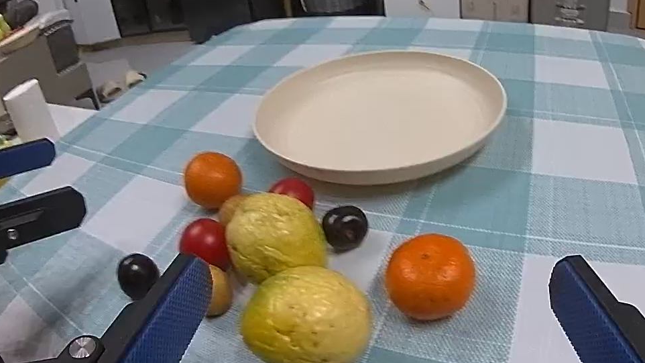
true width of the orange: 1.6in
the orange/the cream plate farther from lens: The cream plate
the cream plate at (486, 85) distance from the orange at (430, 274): 8.1in
